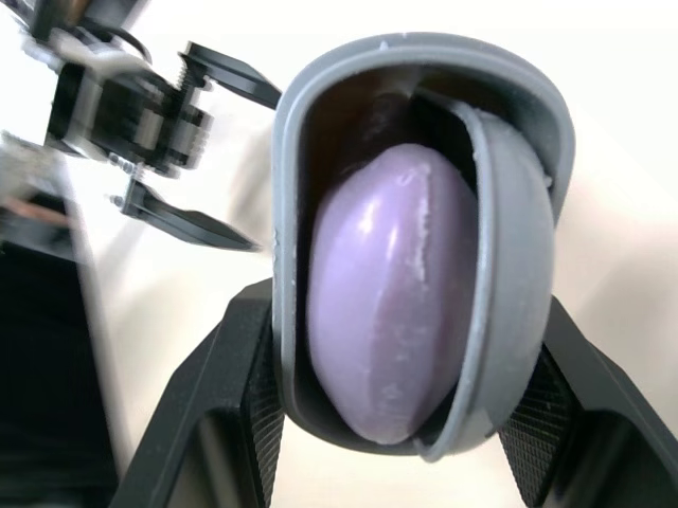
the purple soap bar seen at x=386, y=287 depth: 5.3 centimeters
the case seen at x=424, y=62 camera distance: 5.6 centimeters
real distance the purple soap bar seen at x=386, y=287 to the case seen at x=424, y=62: 3.1 centimeters
